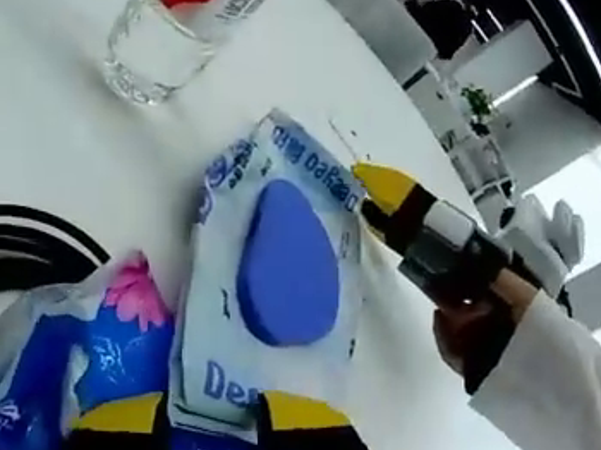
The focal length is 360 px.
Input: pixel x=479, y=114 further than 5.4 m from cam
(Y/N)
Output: N
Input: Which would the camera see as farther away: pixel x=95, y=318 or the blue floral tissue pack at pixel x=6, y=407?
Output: pixel x=95, y=318
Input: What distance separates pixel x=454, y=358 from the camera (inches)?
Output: approximately 10.4 in
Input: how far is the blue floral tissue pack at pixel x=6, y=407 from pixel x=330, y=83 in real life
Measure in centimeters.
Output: approximately 46.3 cm
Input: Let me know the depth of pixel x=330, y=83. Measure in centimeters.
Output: approximately 44.6 cm
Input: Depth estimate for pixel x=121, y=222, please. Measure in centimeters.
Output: approximately 14.6 cm
